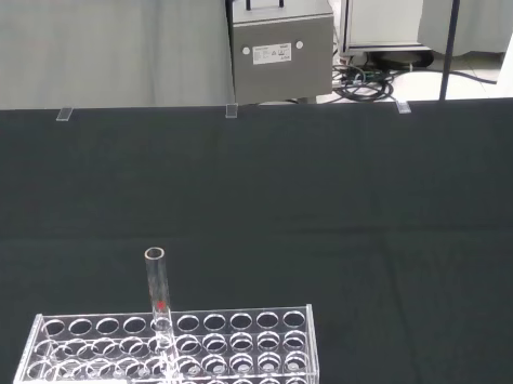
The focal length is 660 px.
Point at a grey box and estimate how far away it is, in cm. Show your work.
Pixel: (280, 49)
Edges: (233, 51), (331, 51)
Size in the image = 331 − 233 = 98 px
Actual size ≈ 29.8 cm
Distance from the camera = focal length × actual size ÷ size in the image = 660 × 29.8 ÷ 98 = 200.7 cm
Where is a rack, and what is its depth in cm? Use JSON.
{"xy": [173, 370], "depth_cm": 57.8}
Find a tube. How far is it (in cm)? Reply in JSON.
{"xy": [158, 287], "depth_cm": 55.9}
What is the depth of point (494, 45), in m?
2.584
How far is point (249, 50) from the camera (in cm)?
185.4
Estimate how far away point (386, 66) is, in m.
2.633
